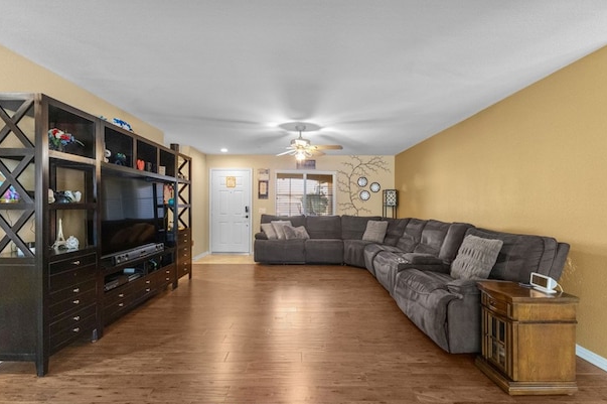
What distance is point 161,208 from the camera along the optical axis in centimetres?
414

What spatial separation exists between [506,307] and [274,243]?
4459 mm

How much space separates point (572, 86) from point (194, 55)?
10.7ft

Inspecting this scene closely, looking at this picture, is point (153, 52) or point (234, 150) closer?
point (153, 52)

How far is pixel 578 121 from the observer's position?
2.40 metres

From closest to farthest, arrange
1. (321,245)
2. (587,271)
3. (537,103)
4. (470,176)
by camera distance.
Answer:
(587,271), (537,103), (470,176), (321,245)

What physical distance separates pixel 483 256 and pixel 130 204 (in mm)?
3971

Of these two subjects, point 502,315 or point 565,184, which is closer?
point 502,315

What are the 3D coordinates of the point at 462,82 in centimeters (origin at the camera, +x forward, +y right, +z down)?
(284, 161, -121)

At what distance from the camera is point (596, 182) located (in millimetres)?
2233

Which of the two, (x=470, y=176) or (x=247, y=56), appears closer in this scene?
(x=247, y=56)

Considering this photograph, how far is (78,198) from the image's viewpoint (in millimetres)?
2601

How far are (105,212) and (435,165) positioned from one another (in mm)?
5002

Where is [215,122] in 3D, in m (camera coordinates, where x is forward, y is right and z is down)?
(4.25, -1.33, -1.20)

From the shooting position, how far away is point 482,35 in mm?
2061

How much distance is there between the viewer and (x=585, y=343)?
7.51 feet

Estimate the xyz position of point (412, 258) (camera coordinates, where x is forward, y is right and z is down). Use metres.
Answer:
(3.47, 1.36, 0.71)

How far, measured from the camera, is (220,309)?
3.29 metres

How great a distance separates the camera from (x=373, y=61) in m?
2.45

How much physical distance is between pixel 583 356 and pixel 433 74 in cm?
274

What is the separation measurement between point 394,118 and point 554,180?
2038 mm

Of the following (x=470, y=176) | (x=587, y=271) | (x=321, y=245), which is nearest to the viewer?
(x=587, y=271)

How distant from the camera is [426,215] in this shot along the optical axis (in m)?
5.41
